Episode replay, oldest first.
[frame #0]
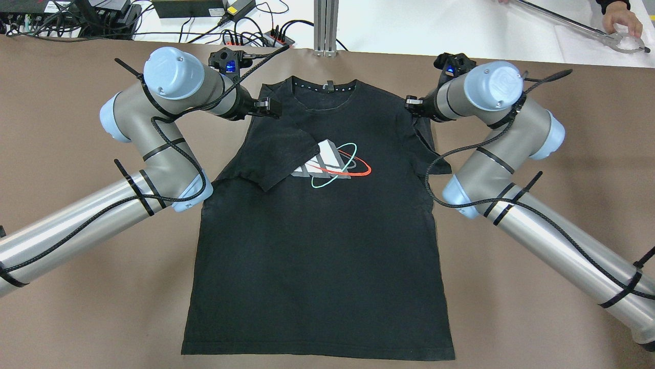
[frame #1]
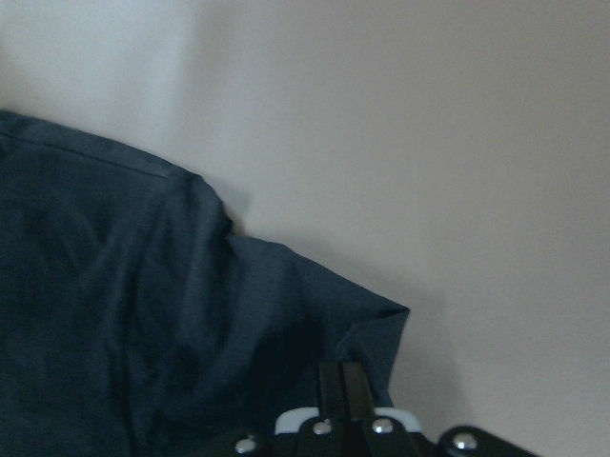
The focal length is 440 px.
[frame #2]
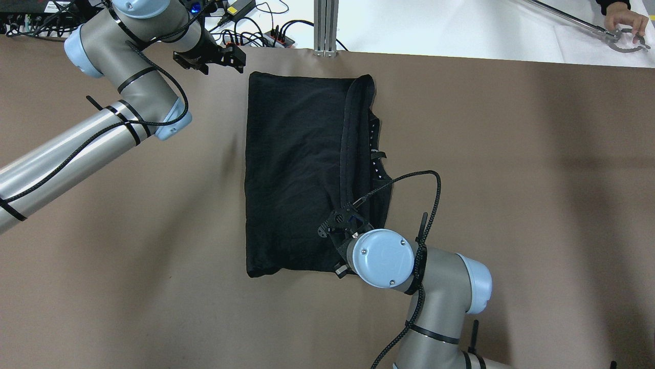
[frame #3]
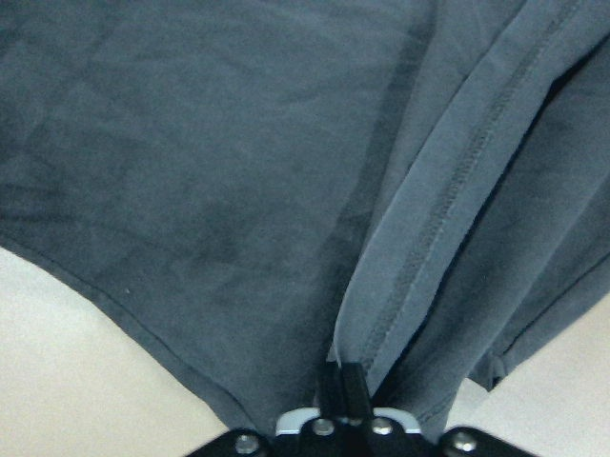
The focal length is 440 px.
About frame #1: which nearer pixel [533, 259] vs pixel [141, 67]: pixel [533, 259]
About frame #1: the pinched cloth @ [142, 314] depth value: 0.274 m
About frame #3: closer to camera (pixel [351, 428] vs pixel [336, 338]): pixel [351, 428]
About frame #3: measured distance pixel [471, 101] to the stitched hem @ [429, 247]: 0.057 m
